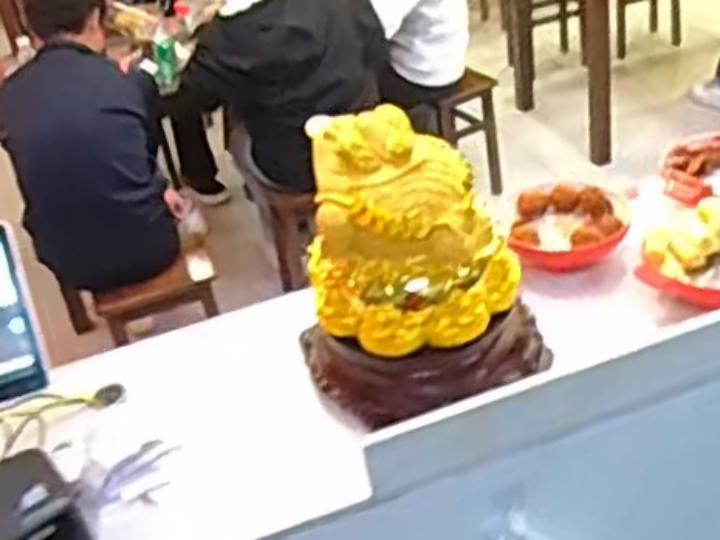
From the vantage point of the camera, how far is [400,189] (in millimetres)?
1233

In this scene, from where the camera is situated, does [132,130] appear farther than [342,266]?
Yes

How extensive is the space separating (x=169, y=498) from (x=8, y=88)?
4.694 feet

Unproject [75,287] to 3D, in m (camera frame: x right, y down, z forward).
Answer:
(-0.745, 0.044, 2.587)

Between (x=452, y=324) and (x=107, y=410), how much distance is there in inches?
20.18

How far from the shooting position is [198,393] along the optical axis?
149.6 cm

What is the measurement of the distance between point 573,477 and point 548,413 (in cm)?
10.4

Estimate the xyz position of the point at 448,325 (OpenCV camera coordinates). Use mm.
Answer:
(110, 69, 1242)

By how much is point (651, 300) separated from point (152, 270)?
1.526 m

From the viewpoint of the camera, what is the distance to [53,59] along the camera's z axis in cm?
238.8

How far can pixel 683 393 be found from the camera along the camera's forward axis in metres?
1.334

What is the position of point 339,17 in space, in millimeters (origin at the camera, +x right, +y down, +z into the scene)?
(-54, -679, 2636)

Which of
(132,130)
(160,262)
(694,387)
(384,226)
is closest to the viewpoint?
(384,226)

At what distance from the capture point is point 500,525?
1300mm

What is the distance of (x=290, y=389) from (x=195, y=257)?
117.3cm

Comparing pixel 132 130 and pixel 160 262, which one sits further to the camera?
pixel 160 262

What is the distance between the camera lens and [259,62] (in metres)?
2.668

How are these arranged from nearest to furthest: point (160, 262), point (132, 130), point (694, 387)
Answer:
point (694, 387), point (132, 130), point (160, 262)

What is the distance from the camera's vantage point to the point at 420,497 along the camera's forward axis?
1.250 m

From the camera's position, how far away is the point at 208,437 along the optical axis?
144.6 cm

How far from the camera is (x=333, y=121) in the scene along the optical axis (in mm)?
1284

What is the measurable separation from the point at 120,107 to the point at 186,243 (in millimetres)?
470
